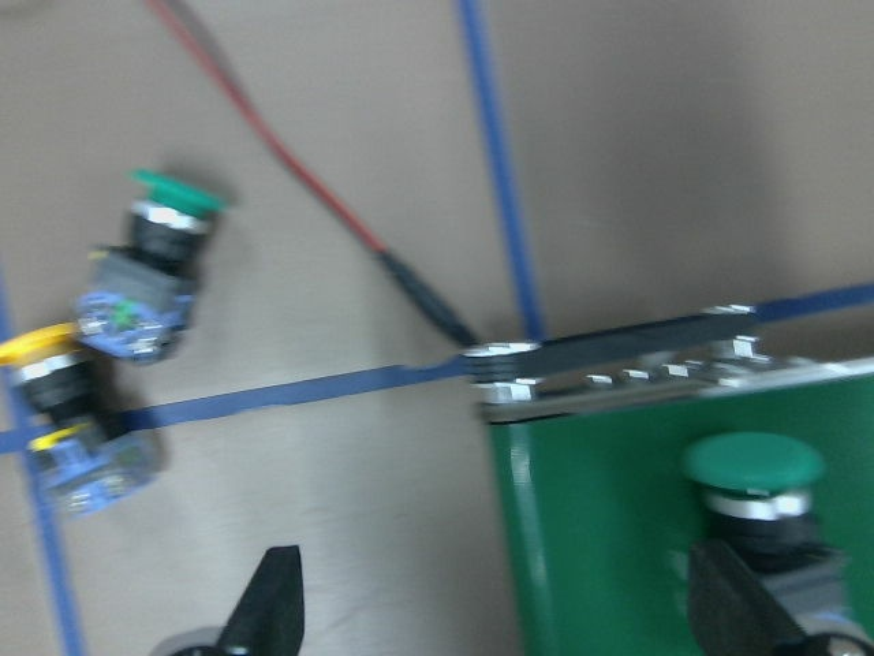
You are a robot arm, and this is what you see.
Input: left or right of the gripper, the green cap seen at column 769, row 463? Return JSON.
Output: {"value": "right"}
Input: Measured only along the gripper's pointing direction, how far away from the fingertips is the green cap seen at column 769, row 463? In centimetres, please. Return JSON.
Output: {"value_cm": 6.6}
